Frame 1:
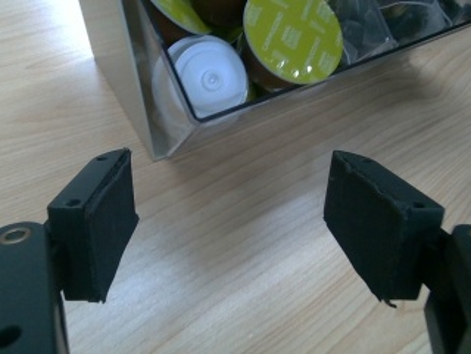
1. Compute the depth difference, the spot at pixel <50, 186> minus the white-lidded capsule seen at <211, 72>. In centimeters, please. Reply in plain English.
From the viewpoint, the spot at pixel <50, 186> is farther than the white-lidded capsule seen at <211, 72> by approximately 3.9 cm.
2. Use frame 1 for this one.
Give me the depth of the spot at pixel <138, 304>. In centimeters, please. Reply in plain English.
The camera sees the spot at pixel <138, 304> at a depth of 16.3 cm.
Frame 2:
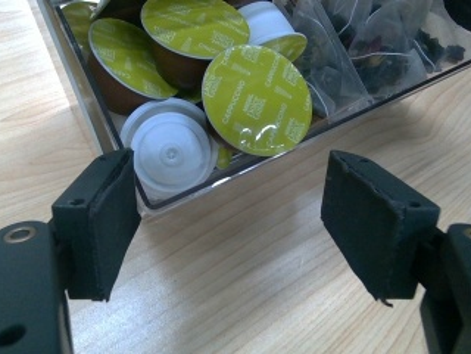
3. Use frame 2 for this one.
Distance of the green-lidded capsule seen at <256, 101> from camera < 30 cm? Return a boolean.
True
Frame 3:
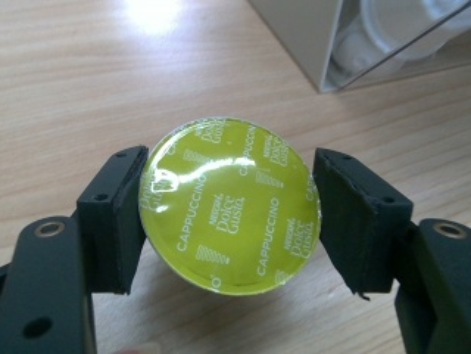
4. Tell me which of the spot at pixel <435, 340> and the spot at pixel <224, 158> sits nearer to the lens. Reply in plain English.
Of the spot at pixel <435, 340> and the spot at pixel <224, 158>, nearest the camera position is the spot at pixel <435, 340>.
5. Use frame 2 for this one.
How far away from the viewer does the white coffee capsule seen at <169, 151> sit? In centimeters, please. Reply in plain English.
Seen from the camera, the white coffee capsule seen at <169, 151> lies at a depth of 14.3 cm.
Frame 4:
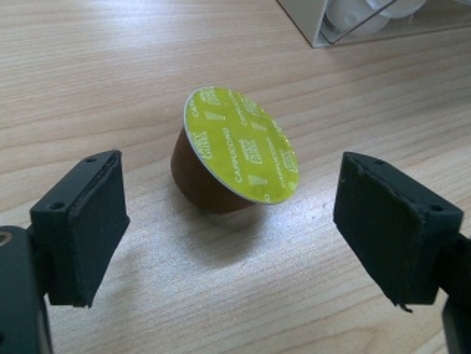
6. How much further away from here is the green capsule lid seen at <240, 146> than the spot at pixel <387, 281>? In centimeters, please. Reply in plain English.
The green capsule lid seen at <240, 146> is more remote from the camera than the spot at pixel <387, 281> by 3.2 cm.
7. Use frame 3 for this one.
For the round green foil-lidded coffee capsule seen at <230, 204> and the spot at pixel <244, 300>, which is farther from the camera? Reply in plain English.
Of the round green foil-lidded coffee capsule seen at <230, 204> and the spot at pixel <244, 300>, the camera is farther from the spot at pixel <244, 300>.
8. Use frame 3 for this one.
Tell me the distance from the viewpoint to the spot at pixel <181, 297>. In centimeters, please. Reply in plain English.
The spot at pixel <181, 297> lies at roughly 12.3 cm from the camera.
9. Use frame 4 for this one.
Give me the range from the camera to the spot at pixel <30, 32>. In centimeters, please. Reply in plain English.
The spot at pixel <30, 32> has a depth from the camera of 17.6 cm.
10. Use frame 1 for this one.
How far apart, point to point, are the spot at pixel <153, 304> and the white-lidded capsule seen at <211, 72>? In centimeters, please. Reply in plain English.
A string stretched from the spot at pixel <153, 304> to the white-lidded capsule seen at <211, 72> would measure 12.1 cm.
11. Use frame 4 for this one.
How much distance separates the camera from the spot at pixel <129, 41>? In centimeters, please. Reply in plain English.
The z-distance from the camera to the spot at pixel <129, 41> is 18.8 cm.
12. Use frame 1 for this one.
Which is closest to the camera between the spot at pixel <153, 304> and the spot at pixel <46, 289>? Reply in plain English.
In the depth comparison of the spot at pixel <153, 304> and the spot at pixel <46, 289>, the closer one is the spot at pixel <46, 289>.
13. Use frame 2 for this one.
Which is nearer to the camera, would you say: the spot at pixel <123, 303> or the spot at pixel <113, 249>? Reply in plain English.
Of the spot at pixel <123, 303> and the spot at pixel <113, 249>, nearest the camera position is the spot at pixel <113, 249>.
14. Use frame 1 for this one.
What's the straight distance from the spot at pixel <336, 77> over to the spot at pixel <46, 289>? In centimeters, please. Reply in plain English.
The spot at pixel <336, 77> and the spot at pixel <46, 289> sit about 16.1 cm from each other.
